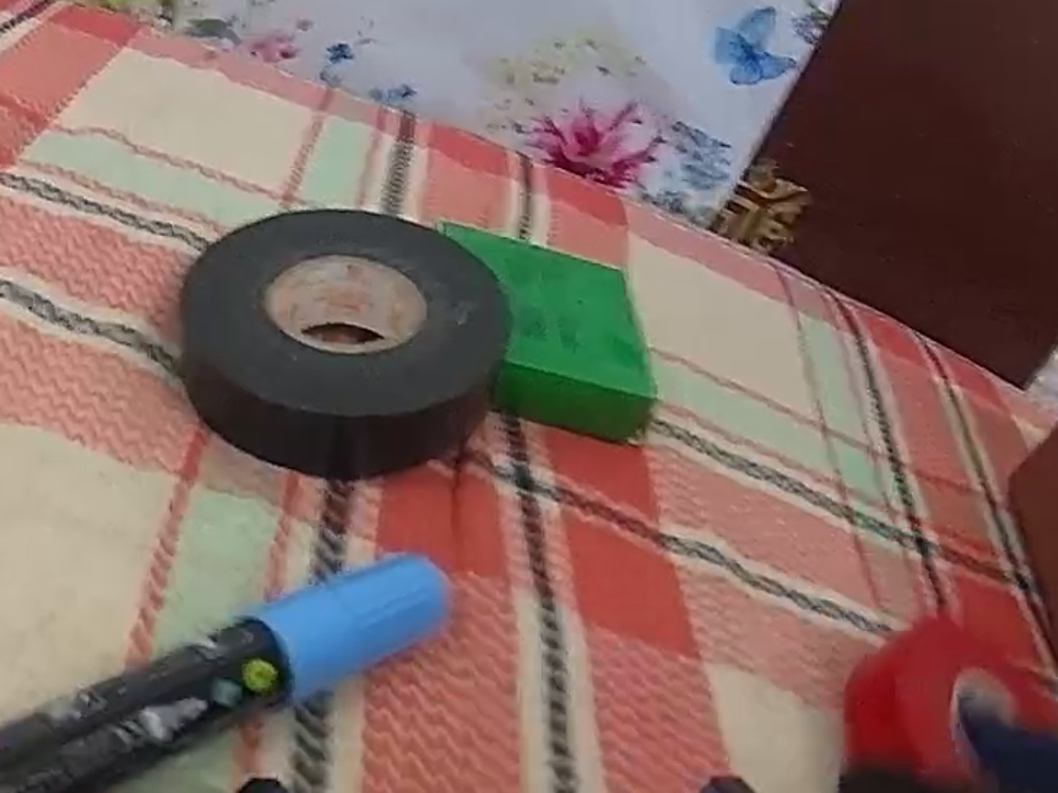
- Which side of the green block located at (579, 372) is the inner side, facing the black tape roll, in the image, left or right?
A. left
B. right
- A
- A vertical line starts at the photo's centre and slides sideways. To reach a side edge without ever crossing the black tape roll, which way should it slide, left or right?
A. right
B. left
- A
